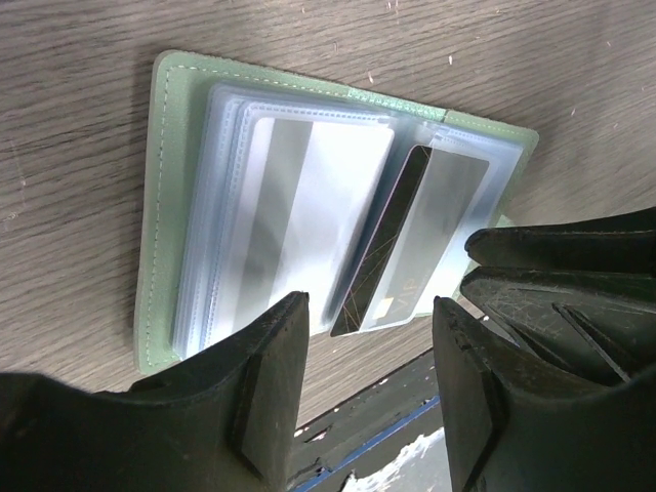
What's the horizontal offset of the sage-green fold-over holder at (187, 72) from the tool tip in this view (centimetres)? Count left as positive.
4.5
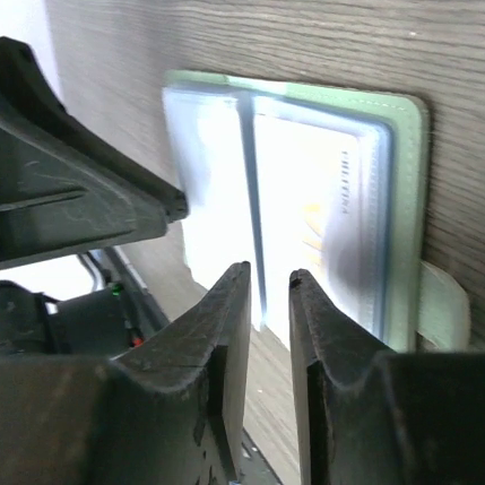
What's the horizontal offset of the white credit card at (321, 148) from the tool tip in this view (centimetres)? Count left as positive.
-1.6
